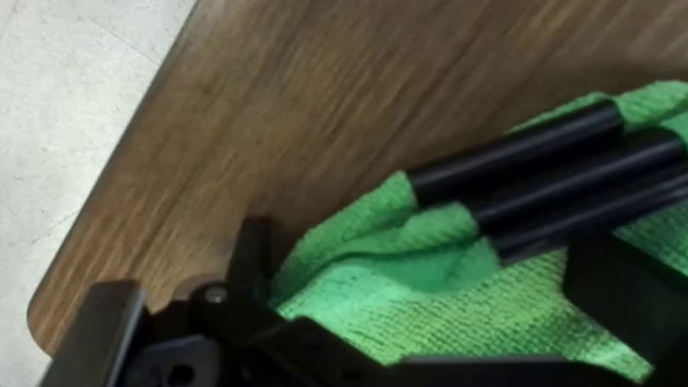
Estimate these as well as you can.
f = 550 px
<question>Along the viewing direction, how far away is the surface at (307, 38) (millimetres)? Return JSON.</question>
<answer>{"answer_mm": 135}</answer>
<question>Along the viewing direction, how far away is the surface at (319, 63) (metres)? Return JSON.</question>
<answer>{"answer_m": 0.137}</answer>
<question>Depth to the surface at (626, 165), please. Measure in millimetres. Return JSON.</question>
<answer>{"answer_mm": 128}</answer>
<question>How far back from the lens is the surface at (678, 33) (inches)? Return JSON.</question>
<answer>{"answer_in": 5.1}</answer>
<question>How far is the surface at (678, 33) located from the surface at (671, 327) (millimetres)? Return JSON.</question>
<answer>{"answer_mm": 72}</answer>
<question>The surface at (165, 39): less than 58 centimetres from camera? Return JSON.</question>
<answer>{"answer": false}</answer>
